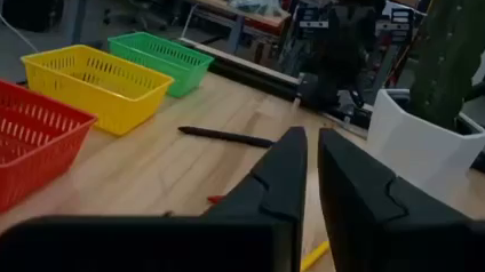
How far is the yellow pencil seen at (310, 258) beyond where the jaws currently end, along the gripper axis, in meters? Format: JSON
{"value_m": 0.180}
